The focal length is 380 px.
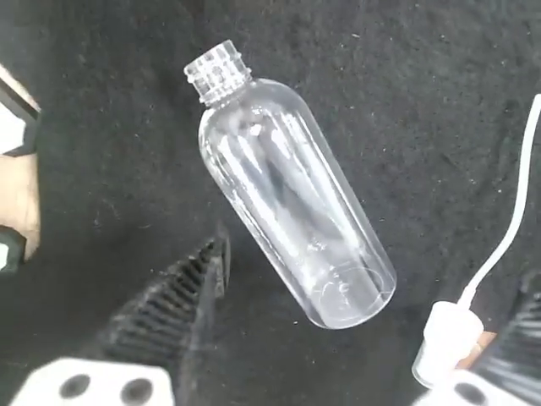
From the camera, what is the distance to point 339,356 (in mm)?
204

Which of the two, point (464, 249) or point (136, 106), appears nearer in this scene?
point (136, 106)

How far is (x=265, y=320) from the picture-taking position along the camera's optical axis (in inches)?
7.56

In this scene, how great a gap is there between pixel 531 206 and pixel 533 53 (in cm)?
7.2

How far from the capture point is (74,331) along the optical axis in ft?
0.601

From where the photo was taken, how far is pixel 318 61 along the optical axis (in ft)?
0.512

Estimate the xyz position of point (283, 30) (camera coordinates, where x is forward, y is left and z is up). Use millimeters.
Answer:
(150, -7, 65)

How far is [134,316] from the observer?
9.2cm

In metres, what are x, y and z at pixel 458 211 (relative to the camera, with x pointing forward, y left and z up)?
(0.184, -0.092, -0.007)

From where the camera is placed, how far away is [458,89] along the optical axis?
0.165 m

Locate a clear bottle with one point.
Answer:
(292, 199)

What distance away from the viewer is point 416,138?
0.169 metres

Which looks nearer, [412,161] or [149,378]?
[149,378]

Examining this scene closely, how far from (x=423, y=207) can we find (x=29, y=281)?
18.4 centimetres

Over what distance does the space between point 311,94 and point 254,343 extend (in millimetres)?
125

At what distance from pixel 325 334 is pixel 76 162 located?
0.469ft

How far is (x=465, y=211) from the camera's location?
18.4cm

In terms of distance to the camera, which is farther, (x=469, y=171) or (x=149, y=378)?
(x=469, y=171)
